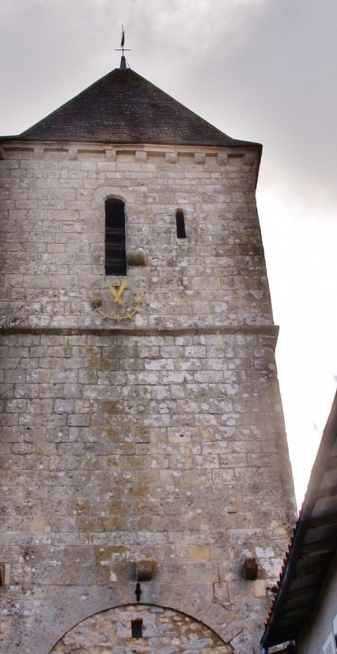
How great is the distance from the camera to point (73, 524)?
10382 millimetres

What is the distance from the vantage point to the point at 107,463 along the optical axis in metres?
10.8

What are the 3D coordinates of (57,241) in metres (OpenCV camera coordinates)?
(-1.56, -1.19, 12.86)

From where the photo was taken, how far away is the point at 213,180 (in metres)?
14.0

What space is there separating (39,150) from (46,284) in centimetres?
274

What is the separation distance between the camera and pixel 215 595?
10032 millimetres

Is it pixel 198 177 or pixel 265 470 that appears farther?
pixel 198 177

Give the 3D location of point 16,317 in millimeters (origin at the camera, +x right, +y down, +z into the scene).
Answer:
(-1962, -130, 11891)

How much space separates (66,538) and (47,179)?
226 inches

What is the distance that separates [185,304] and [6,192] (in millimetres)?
3338

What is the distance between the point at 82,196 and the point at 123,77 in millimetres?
5036

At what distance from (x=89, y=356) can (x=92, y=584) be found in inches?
113

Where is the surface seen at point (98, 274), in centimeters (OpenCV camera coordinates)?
(-95, -71, 1248)

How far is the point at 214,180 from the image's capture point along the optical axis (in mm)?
13983

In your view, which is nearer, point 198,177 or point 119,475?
point 119,475

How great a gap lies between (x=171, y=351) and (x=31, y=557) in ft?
10.3

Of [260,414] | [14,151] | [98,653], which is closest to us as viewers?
[98,653]

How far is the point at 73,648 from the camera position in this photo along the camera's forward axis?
9.63 m

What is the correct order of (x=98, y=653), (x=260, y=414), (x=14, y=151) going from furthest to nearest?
(x=14, y=151), (x=260, y=414), (x=98, y=653)

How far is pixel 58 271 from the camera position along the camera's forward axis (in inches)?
492

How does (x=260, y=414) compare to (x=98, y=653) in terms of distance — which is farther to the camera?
(x=260, y=414)

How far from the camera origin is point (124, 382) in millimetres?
11463

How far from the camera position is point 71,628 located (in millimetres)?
9747
